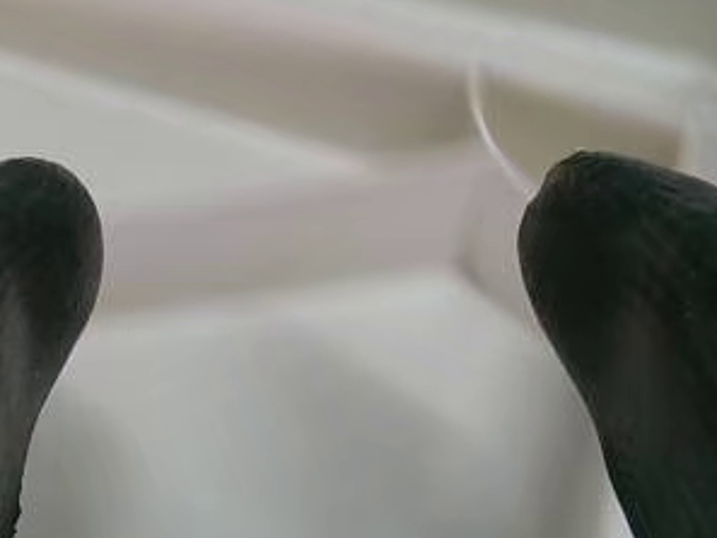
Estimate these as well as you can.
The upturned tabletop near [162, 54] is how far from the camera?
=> 196 mm.
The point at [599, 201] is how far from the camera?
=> 91 mm.
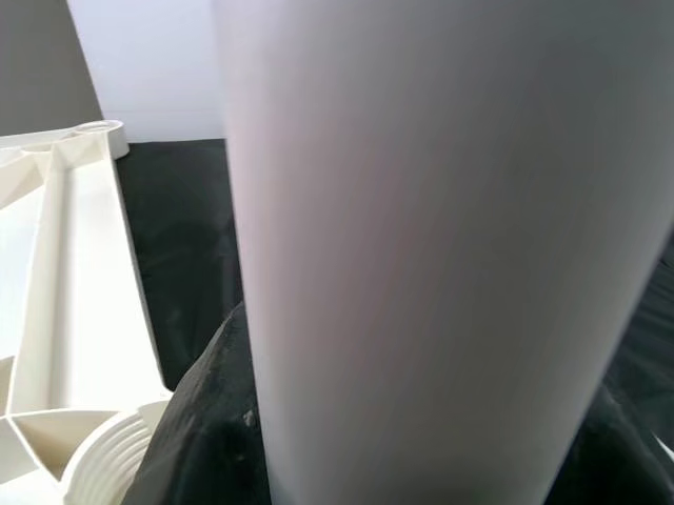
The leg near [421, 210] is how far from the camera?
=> 43 mm.
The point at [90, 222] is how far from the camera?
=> 322 mm.
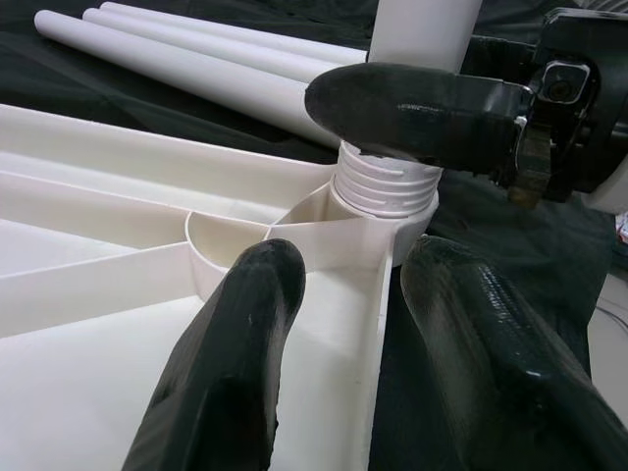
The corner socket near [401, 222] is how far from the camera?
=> 187 mm.
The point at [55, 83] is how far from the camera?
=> 314 mm.
